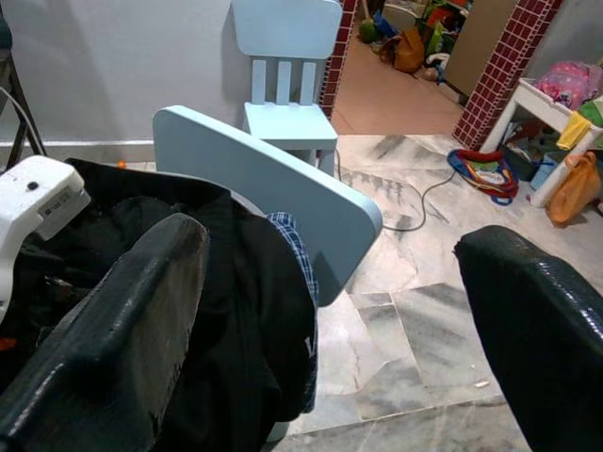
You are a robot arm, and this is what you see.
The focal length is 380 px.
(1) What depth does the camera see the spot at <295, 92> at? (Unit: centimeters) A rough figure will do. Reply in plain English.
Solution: The spot at <295, 92> is at a depth of 144 cm.
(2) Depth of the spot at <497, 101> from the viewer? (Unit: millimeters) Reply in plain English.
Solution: From where the picture was taken, the spot at <497, 101> is about 1837 mm away.
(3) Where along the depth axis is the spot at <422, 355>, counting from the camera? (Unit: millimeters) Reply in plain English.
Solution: From where the picture was taken, the spot at <422, 355> is about 1092 mm away.
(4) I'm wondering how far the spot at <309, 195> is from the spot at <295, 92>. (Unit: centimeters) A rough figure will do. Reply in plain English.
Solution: Straight-line distance, the spot at <295, 92> to the spot at <309, 195>: 109 cm.
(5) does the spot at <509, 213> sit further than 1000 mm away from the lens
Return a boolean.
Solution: true
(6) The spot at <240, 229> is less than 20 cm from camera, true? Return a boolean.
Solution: false
